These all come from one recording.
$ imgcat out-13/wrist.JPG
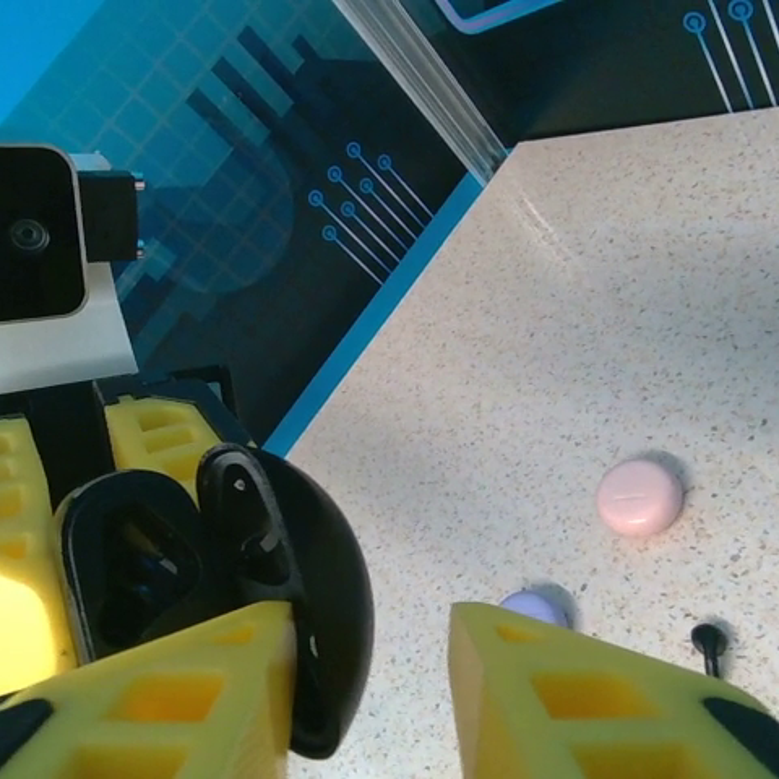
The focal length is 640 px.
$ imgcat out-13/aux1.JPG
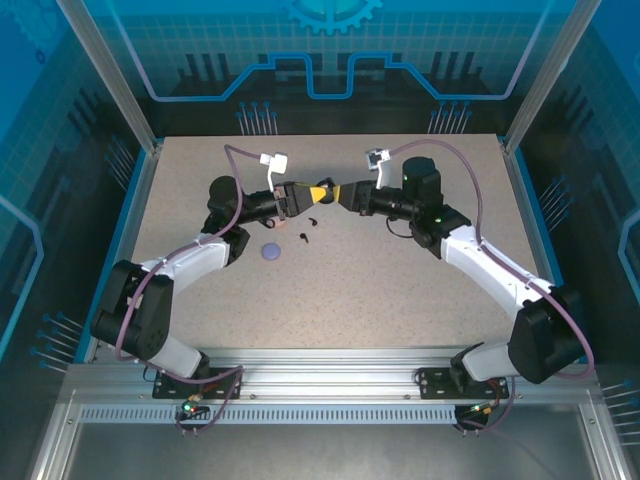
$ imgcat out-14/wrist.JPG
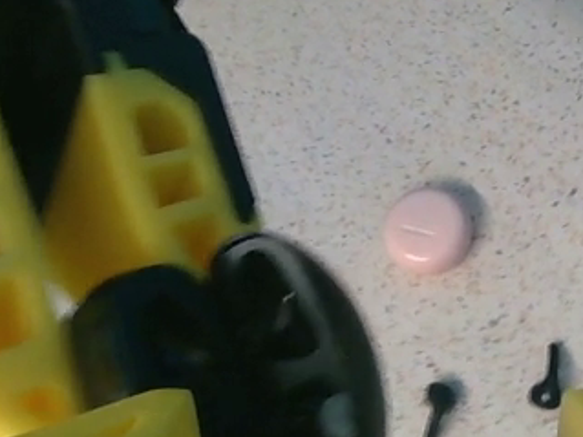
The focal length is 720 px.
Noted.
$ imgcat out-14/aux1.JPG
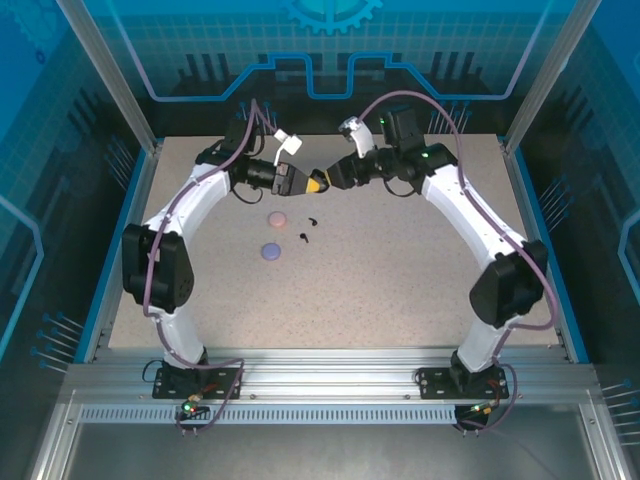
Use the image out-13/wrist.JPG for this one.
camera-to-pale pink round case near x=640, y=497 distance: 37 centimeters
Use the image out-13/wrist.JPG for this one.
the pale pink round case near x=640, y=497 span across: 5 centimeters
